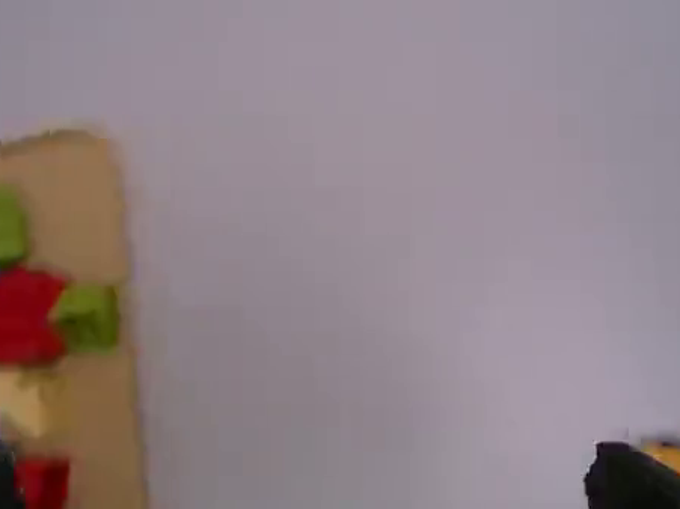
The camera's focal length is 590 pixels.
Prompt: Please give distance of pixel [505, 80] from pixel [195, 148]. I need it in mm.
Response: about 205 millimetres

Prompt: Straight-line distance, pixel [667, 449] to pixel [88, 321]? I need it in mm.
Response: about 340 millimetres

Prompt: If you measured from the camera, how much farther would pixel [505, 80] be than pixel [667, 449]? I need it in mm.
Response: about 55 millimetres

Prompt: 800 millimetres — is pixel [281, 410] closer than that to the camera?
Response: yes

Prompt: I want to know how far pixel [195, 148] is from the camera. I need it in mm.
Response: about 393 millimetres

